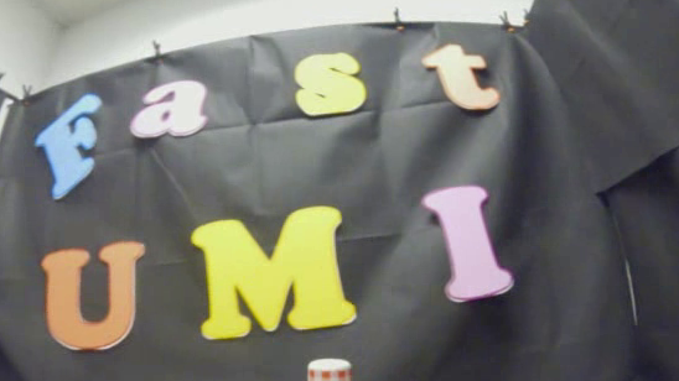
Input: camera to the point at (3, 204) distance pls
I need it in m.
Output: 0.927m
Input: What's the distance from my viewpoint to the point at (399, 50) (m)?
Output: 1.206m
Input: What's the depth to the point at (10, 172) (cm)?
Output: 98.5cm
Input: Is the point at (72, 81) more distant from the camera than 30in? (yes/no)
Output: yes
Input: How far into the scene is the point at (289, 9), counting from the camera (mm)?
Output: 1350mm
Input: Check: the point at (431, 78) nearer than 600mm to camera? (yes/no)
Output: no
